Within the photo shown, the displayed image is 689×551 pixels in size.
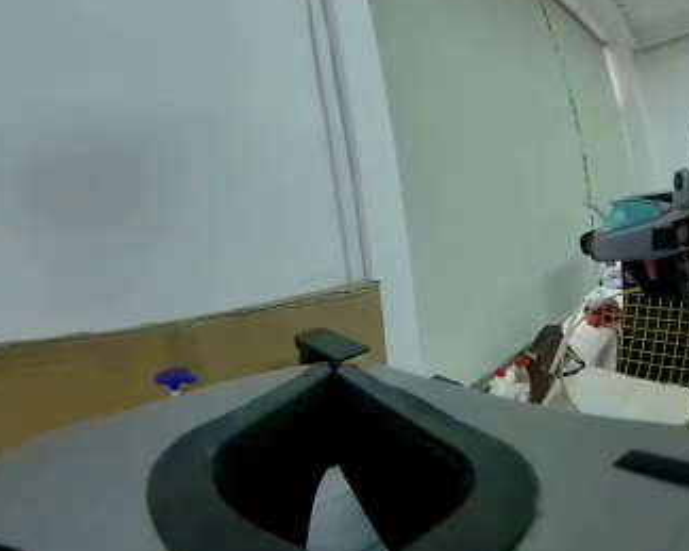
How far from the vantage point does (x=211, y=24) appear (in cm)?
38.2

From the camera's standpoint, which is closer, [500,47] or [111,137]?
[111,137]

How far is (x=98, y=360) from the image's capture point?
1.140ft

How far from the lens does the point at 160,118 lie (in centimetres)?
36.9

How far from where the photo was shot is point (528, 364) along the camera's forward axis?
3.324ft

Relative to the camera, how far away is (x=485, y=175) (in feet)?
3.50

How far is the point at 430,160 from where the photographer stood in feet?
2.96

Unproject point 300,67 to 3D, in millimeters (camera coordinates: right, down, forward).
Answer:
(-75, -360, 476)

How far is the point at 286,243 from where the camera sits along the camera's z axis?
1.614 feet

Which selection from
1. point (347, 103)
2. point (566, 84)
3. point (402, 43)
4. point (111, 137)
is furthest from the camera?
point (566, 84)

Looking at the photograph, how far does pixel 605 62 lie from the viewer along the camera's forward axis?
2273 mm

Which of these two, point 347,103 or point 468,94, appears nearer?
point 347,103

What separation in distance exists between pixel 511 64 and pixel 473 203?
80.9 centimetres

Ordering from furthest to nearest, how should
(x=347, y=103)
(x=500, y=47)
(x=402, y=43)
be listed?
(x=500, y=47) > (x=402, y=43) > (x=347, y=103)

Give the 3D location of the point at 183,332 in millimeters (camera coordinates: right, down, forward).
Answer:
(-210, 82, 403)

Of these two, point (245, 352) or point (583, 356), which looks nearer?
point (245, 352)

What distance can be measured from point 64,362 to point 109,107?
339mm

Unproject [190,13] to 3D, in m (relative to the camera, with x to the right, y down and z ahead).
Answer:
(-0.243, -0.399, 0.361)

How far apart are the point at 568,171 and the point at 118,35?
2.01 meters

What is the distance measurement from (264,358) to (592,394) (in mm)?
1052

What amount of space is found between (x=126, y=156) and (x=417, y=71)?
34.51 inches

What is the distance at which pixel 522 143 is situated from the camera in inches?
48.10

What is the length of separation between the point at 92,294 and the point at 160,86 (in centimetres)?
30.3
